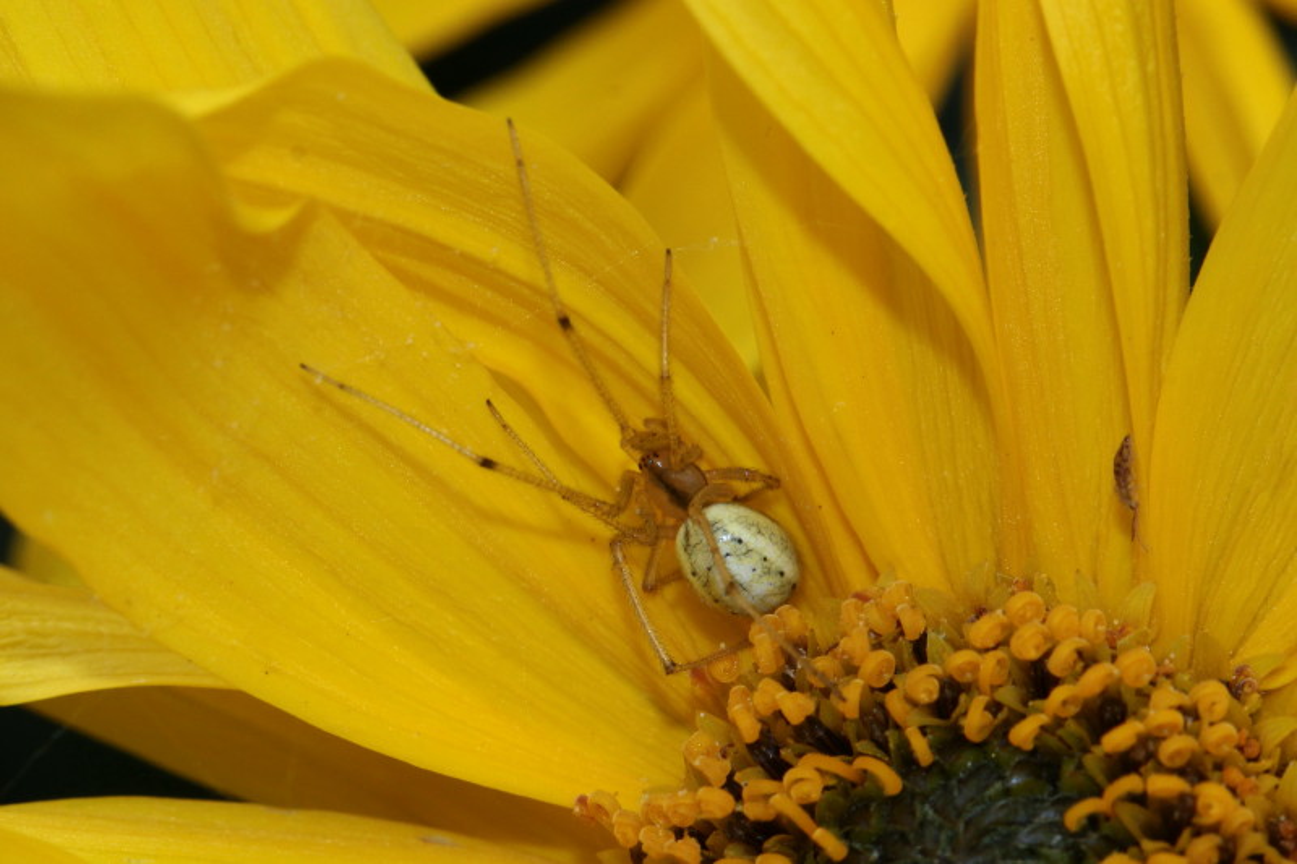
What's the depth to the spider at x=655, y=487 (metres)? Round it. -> 0.08
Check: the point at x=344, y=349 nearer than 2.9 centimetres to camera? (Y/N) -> N
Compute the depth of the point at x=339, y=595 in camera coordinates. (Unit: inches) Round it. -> 3
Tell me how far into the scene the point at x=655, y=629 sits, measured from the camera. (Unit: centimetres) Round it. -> 8
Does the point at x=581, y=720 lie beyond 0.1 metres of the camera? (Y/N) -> N
